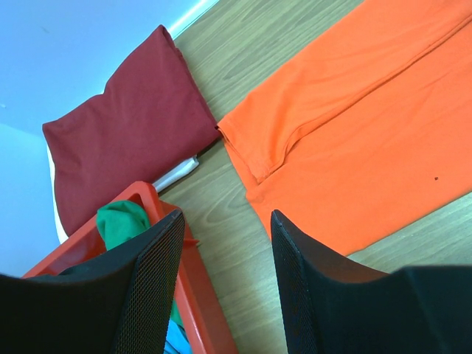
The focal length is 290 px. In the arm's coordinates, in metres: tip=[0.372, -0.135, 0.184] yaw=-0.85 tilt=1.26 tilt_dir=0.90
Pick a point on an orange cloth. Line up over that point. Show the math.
Orange cloth: pixel (351, 141)
Spot straight below the gripper: (310, 247)
Error right in the image ≈ 0.052 m
Error up in the image ≈ 0.101 m
Image right, in the arm's axes = (cos(yaw), sin(yaw)) = (cos(-0.85), sin(-0.85)) = (0.660, -0.751)
Image up, in the arm's axes = (-sin(yaw), cos(yaw)) = (0.751, 0.660)
Move = error right × image right + error up × image up = 0.052 × (0.660, -0.751) + 0.101 × (0.751, 0.660) = (0.110, 0.028) m
Goal = tip + move = (0.372, -0.135) + (0.110, 0.028) = (0.482, -0.107) m
Length of the move = √(0.110² + 0.028²) = 0.114 m
Already lined up (within 0.02 m)? 0.114 ≥ 0.02, so no
